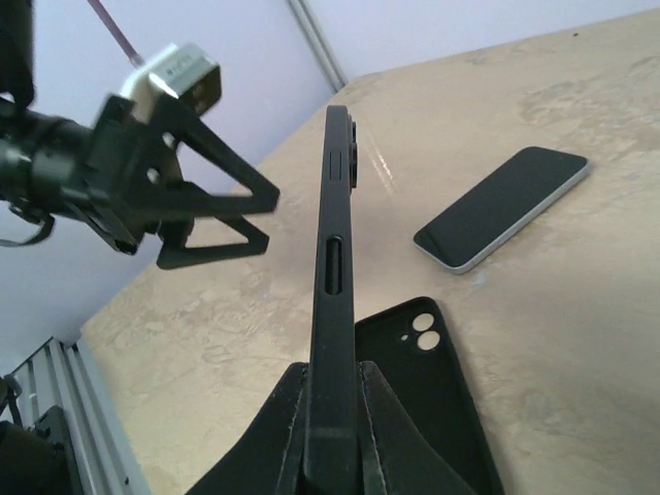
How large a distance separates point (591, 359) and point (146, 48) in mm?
729

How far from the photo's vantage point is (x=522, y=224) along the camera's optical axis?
1.033ft

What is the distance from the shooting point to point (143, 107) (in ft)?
0.801

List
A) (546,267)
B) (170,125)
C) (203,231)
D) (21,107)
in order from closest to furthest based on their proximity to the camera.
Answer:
(170,125) → (21,107) → (546,267) → (203,231)

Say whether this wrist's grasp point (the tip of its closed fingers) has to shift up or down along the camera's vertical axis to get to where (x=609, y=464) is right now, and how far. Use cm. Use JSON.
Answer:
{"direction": "down", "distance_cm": 6.9}

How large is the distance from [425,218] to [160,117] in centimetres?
26.1

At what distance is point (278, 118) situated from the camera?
0.818 meters

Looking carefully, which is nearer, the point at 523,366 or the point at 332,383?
the point at 332,383

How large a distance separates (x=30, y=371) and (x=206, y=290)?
1.066 ft

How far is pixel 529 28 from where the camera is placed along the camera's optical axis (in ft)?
1.850

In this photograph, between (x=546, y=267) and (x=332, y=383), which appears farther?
(x=546, y=267)

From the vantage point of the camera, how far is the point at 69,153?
220 millimetres

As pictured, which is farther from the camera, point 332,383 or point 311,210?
point 311,210

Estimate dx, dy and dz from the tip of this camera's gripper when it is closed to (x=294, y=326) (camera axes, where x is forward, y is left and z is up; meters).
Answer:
(0.274, 0.033, -0.041)

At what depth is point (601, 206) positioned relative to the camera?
295mm

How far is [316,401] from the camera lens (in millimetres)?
67

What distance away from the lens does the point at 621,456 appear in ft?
0.612

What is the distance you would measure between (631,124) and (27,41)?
0.441m

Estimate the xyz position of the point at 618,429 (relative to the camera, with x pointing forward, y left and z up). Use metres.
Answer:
(0.194, -0.140, -0.089)

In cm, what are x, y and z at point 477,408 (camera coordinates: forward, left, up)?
(23.4, -8.6, -9.5)

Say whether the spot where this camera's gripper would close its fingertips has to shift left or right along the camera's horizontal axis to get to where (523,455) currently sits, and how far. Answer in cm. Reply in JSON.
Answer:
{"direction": "right", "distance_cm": 9.9}

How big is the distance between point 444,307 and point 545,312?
0.222 feet

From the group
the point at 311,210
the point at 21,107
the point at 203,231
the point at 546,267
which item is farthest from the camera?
the point at 203,231

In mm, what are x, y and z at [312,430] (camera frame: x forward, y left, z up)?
(63, 3, -29)

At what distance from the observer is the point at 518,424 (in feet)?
0.713

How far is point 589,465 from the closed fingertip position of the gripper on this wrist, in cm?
17.0

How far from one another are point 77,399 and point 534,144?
579 millimetres
